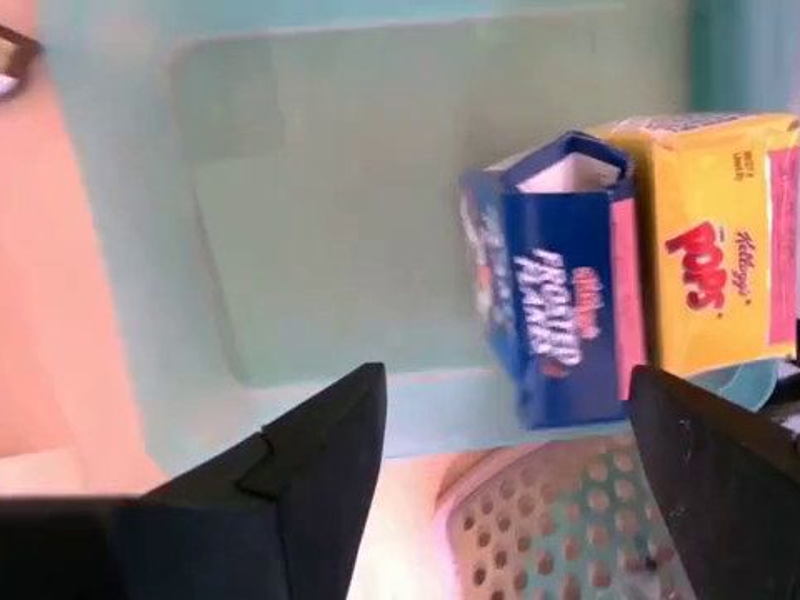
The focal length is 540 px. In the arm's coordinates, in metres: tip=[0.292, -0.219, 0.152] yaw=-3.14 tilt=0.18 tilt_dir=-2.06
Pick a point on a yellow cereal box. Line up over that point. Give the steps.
Yellow cereal box: at (715, 159)
Spot straight below the gripper: (457, 268)
Offset right in the image: about 0.057 m
Offset up in the image: about 0.047 m
Image right, in the arm's axes = (cos(yaw), sin(yaw)) = (cos(-3.14), sin(-3.14)) = (-1.000, -0.002)
Image up, in the arm's axes = (-sin(yaw), cos(yaw)) = (0.002, -1.000)
Move = offset right * image right + offset up * image up = 0.057 * (-1.000, -0.002) + 0.047 * (0.002, -1.000) = (-0.057, -0.047) m
Target = tip + move = (0.292, -0.219) + (-0.057, -0.047) = (0.235, -0.266) m
Length of the move = sqrt((-0.057)^2 + (-0.047)^2) = 0.074 m
Lined up already (within 0.02 m)? 0.074 >= 0.02, so no
